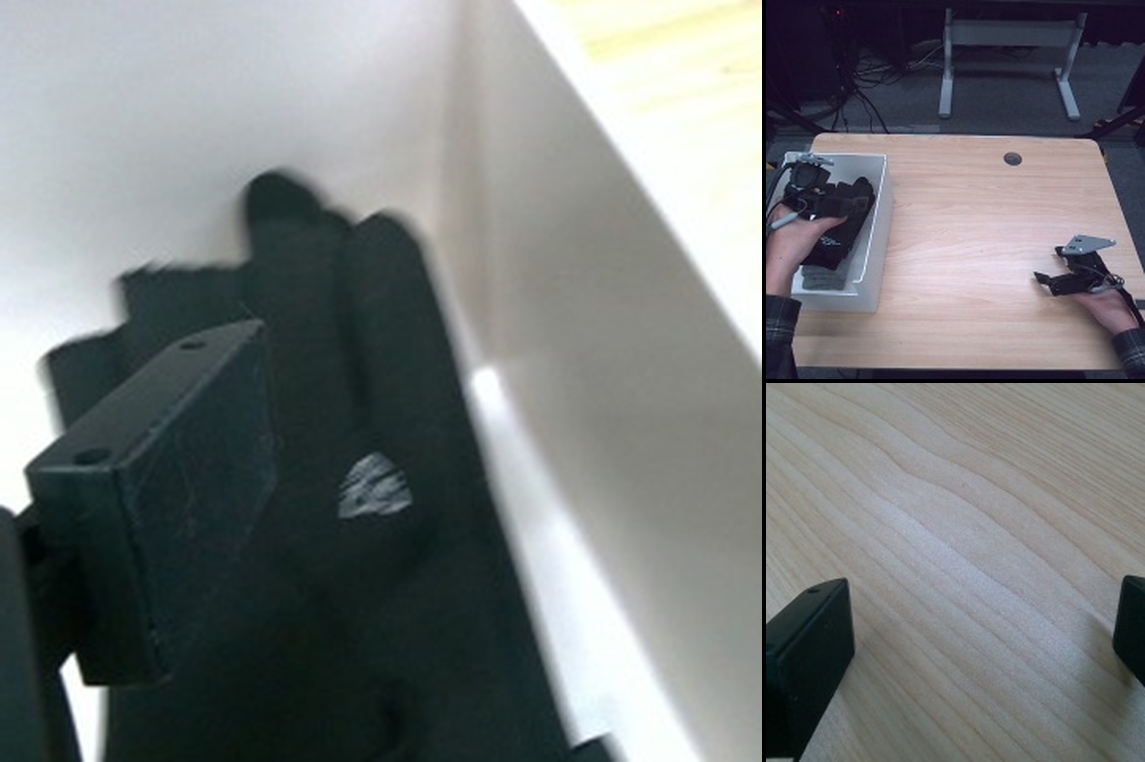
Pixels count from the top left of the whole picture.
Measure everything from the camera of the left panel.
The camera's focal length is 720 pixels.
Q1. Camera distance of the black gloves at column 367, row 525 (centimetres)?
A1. 20.4 centimetres

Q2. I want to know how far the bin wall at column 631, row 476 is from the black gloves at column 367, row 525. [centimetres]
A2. 7.5 centimetres

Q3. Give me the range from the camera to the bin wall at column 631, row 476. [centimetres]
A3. 19.0 centimetres

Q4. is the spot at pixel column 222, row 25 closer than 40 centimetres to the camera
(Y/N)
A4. Y

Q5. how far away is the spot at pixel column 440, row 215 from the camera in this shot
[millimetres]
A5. 245 millimetres

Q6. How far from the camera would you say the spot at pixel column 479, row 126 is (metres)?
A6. 0.200 metres

